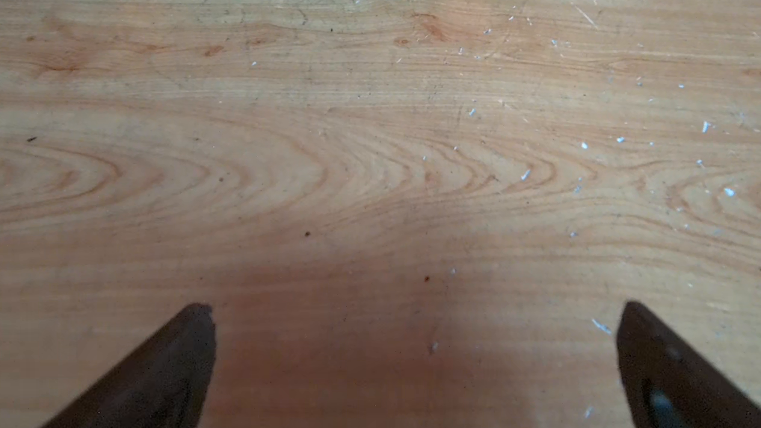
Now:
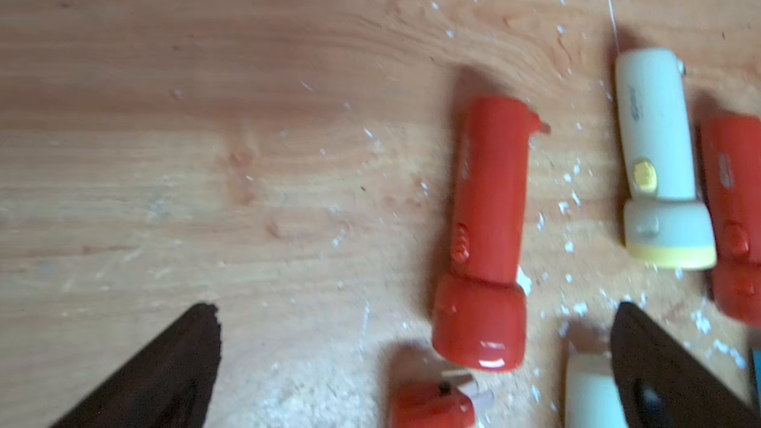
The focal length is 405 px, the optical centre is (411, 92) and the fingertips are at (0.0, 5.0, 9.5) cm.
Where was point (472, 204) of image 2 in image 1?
out of view
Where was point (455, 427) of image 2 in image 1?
out of view
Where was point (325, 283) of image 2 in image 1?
out of view
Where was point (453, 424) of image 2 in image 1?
out of view
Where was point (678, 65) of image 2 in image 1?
out of view
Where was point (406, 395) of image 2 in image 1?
out of view
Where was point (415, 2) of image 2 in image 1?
[702, 189]
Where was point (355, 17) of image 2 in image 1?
[635, 218]
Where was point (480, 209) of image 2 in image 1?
out of view
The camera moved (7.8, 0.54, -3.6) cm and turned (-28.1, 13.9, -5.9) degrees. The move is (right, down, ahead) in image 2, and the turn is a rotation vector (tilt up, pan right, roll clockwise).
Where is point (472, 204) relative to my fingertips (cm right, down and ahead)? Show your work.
In image 1: out of view, so can't triangulate
Depth ≈ 20.3 cm
Right of the camera ≈ 3.0 cm
Down from the camera ≈ 5.3 cm
From the fingertips = (right, down, depth) − fingertips = (3.0, 5.3, 20.3) − (0.0, 5.0, 9.5) = (3.0, 0.3, 10.8) cm
If I closed now, would that point be between the fingertips? no
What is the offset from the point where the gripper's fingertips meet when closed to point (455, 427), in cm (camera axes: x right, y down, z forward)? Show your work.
In image 1: out of view, so can't triangulate
Depth ≈ 18.8 cm
Right of the camera ≈ 2.0 cm
Down from the camera ≈ 14.6 cm
From the fingertips = (right, down, depth) − fingertips = (2.0, 14.6, 18.8) − (0.0, 5.0, 9.5) = (2.0, 9.6, 9.3) cm
If I closed now, would that point be between the fingertips? no
